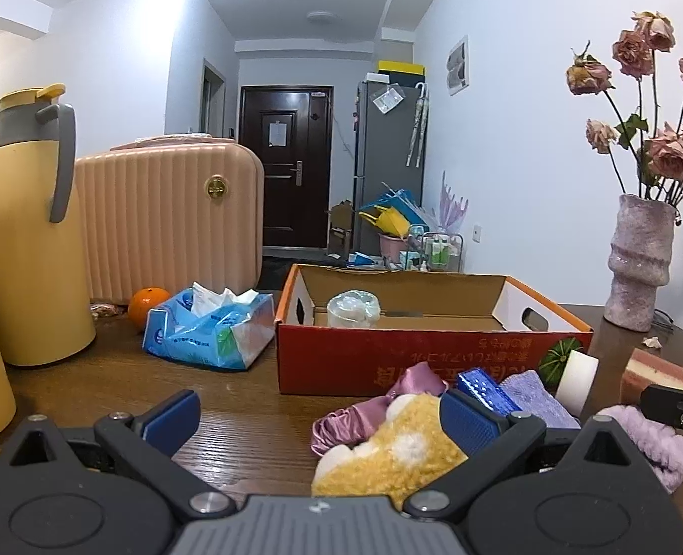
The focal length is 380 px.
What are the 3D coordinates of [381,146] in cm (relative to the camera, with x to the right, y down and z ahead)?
(33.7, -107.0, 294.5)

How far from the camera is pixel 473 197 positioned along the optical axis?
1956 mm

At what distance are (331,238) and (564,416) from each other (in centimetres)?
438.6

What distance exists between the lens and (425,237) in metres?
2.063

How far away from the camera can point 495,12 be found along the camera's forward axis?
144.5 centimetres

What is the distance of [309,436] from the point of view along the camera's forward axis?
10.85 inches

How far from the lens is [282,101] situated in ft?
14.278

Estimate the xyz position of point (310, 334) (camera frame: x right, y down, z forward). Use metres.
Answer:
(-0.026, 0.048, 0.313)

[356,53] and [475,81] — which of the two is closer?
[475,81]

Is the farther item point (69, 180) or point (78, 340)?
point (78, 340)

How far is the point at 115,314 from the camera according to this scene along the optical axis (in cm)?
47.7

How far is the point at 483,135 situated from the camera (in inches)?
70.68

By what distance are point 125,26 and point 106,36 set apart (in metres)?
0.180

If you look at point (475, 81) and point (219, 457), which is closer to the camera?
point (219, 457)

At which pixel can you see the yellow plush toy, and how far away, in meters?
(387,452), 0.183 meters

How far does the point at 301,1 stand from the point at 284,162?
6.864 ft

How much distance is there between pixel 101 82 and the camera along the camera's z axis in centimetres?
220.0

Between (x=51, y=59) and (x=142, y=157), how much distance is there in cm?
323.6
